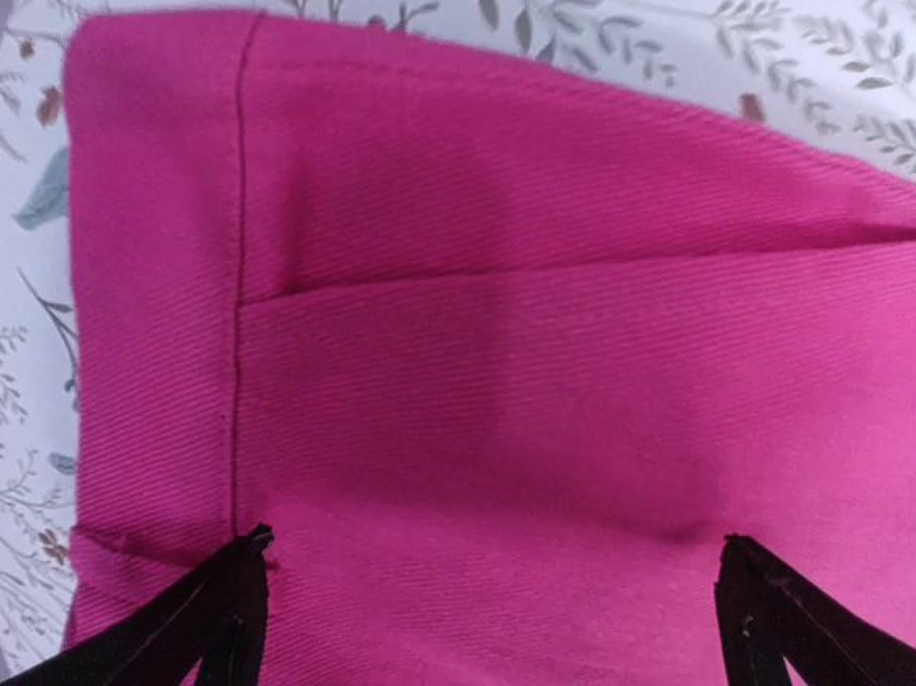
range to the long pink cloth near (511, 330) from gripper tips: 4.8 cm.
